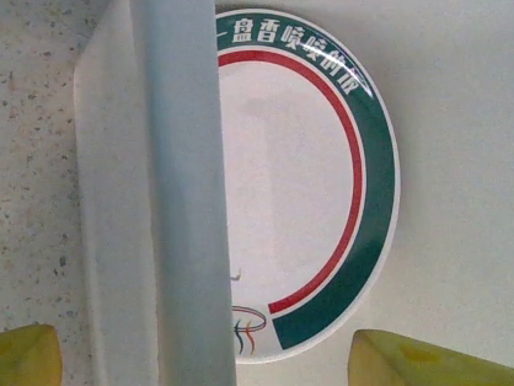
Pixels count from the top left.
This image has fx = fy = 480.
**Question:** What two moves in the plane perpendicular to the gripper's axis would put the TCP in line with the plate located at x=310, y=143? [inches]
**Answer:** right by 2, then down by 1

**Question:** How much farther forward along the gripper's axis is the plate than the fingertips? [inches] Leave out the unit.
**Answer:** 7

